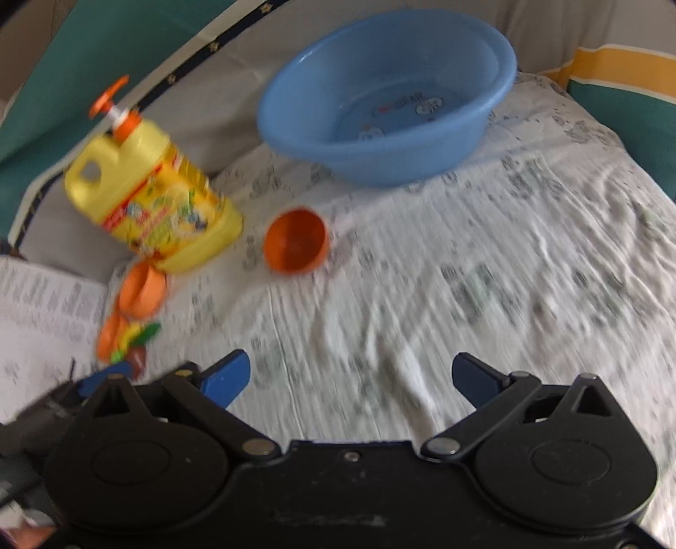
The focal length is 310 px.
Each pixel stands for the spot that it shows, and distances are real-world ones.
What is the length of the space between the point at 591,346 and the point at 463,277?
0.116 m

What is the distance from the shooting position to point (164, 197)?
0.301m

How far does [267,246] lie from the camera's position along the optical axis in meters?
0.298

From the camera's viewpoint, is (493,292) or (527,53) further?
(527,53)

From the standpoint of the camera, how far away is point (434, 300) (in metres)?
0.239

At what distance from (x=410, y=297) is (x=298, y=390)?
0.402 feet

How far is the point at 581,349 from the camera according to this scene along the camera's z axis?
0.170 m

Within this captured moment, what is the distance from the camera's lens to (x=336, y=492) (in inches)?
1.77

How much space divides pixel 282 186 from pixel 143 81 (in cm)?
29.3

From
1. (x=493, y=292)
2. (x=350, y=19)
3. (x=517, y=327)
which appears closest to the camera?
(x=517, y=327)

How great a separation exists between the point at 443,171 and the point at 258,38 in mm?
307

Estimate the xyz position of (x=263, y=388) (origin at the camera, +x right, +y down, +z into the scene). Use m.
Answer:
(-0.079, 0.100, 0.269)

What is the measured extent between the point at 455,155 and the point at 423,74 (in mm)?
179

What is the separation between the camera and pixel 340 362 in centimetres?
25.0

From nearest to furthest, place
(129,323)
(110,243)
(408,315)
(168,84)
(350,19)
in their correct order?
(408,315) < (350,19) < (168,84) < (129,323) < (110,243)

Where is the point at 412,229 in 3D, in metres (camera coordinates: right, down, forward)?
(0.057, -0.044, 0.278)

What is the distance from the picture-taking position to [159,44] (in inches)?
10.54

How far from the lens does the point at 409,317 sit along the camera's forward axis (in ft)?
0.797

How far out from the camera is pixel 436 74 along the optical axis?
1.109 feet

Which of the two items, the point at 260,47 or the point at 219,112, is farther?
the point at 219,112

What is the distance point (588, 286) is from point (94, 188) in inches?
19.93

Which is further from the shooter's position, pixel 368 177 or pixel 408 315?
pixel 368 177

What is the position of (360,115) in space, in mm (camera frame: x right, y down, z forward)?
(14, -217, 376)
